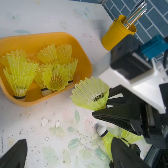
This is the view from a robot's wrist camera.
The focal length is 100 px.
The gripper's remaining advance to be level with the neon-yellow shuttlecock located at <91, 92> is 10 cm.
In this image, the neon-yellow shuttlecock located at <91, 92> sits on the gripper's right.
